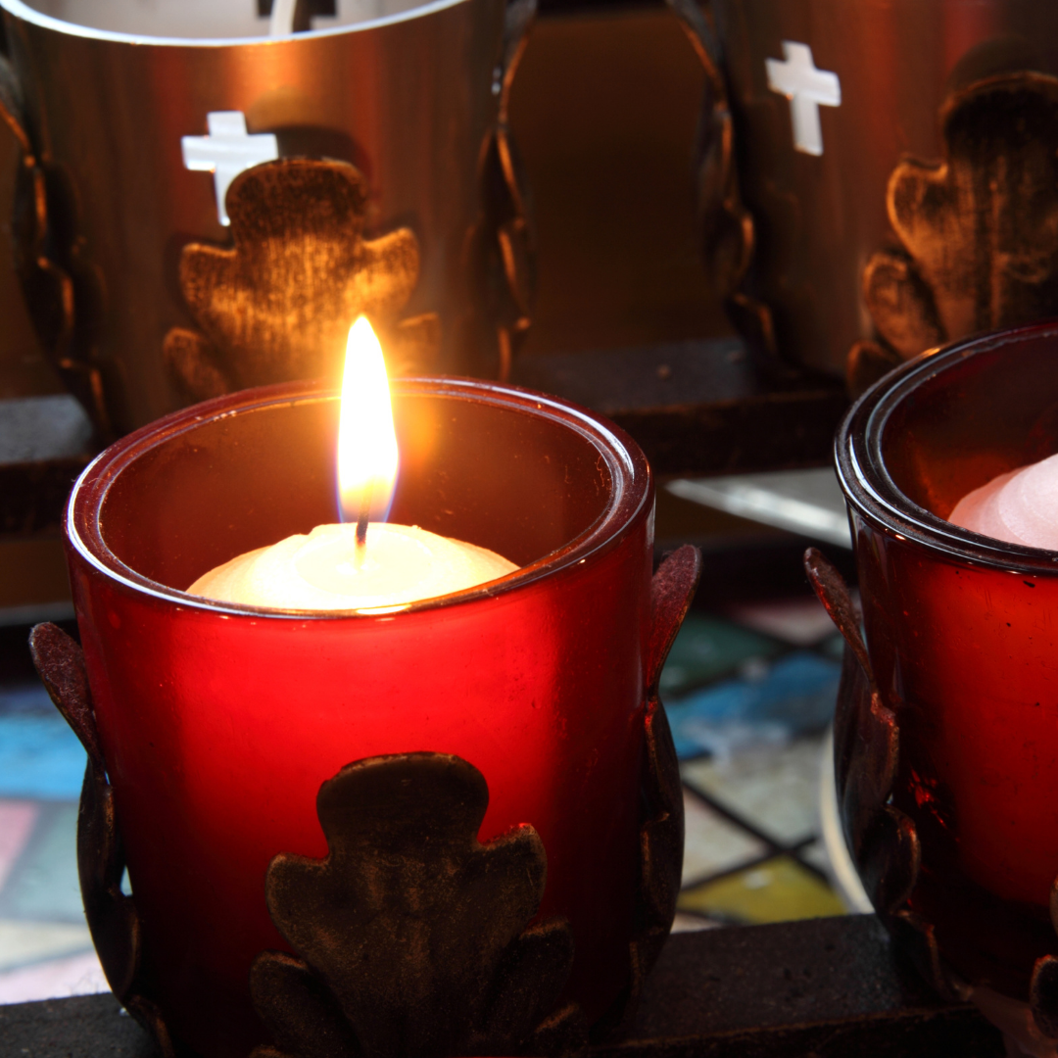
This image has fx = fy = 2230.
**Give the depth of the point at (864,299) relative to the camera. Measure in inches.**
12.3 in

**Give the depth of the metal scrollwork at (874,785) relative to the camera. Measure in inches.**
9.9 in

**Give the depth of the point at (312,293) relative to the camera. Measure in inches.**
11.7 in

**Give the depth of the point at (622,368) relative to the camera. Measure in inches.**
14.0 in

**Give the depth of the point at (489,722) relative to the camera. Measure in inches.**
9.1 in

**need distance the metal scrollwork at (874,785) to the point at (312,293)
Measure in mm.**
101 mm

